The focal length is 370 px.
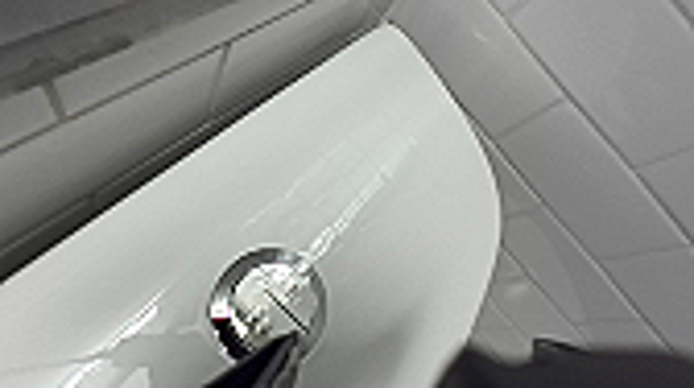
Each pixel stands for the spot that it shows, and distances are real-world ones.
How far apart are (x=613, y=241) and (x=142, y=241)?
38.2 centimetres

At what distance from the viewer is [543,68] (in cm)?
30.2

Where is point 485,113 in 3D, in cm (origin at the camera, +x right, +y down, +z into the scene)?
(13.7, -8.6, 35.3)

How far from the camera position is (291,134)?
0.806ft

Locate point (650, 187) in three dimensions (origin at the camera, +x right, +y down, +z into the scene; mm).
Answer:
(249, -13, 296)

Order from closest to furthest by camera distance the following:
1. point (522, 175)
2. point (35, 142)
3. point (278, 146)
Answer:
point (35, 142) < point (278, 146) < point (522, 175)

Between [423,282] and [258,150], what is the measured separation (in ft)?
0.462

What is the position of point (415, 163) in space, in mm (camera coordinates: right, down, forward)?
(56, -31, 284)

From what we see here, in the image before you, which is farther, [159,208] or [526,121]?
[526,121]

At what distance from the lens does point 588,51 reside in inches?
10.88

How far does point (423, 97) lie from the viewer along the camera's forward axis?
1.016 feet

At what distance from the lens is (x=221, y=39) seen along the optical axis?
0.189 m

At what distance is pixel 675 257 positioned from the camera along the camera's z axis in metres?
0.311

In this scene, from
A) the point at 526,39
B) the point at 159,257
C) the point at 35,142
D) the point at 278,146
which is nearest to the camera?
the point at 35,142

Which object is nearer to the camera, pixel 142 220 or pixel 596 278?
pixel 142 220

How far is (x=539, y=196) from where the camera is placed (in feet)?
1.191

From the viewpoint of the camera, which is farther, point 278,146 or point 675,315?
point 675,315

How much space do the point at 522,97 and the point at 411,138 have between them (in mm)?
118

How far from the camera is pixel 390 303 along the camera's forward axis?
243 mm

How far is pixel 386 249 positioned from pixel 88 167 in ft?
0.586

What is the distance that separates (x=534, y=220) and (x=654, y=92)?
6.06 inches

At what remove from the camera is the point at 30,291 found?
6.38 inches

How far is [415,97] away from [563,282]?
0.265 m
